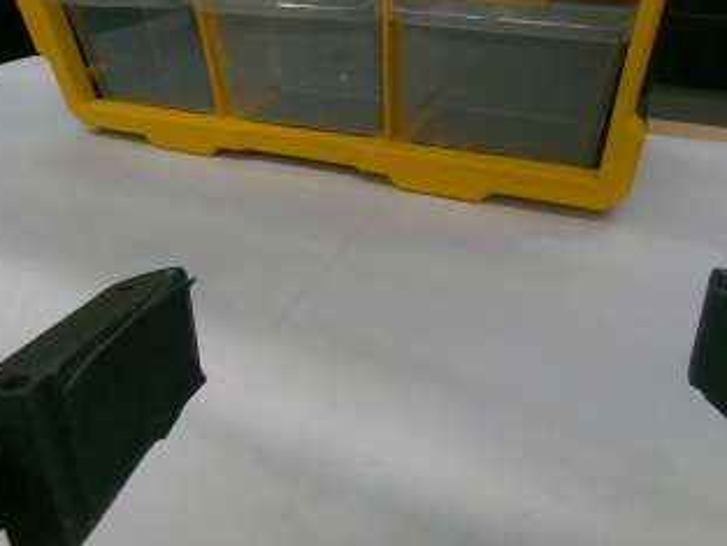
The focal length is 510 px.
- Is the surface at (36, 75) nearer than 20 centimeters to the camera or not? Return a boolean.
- false
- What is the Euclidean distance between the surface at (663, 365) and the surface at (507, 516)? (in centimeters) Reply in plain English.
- The surface at (507, 516) lies at a distance from the surface at (663, 365) of about 9 centimeters.
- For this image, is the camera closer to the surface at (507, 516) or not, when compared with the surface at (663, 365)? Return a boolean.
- true
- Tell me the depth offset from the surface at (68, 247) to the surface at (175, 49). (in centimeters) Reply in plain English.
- Compared with the surface at (68, 247), the surface at (175, 49) is farther from the lens by 6 centimeters.
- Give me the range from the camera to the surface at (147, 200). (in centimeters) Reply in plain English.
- Measured from the camera, the surface at (147, 200) is 31 centimeters away.
